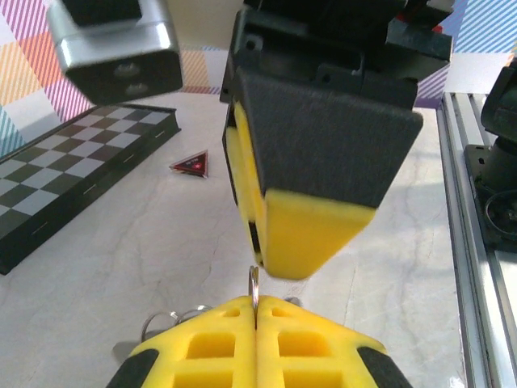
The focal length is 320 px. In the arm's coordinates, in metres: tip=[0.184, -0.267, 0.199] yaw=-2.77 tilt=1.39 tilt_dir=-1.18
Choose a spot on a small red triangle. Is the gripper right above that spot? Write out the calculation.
Small red triangle: at (191, 164)
Where the gripper would land: below the image
Gap right in the image: about -0.110 m
Gap up in the image: about 0.365 m
Image right, in the arm's axes = (cos(yaw), sin(yaw)) = (cos(-2.77), sin(-2.77)) = (-0.932, -0.363)
Image up, in the arm's axes = (-sin(yaw), cos(yaw)) = (0.363, -0.932)
Move = gap right * image right + gap up * image up = -0.110 * (-0.932, -0.363) + 0.365 * (0.363, -0.932) = (0.235, -0.300) m
Goal = tip + move = (0.184, -0.267) + (0.235, -0.300) = (0.419, -0.567) m
Distance to move = sqrt(0.235^2 + (-0.300)^2) = 0.381 m
Lined up (within 0.02 m)? 0.381 >= 0.02, so no
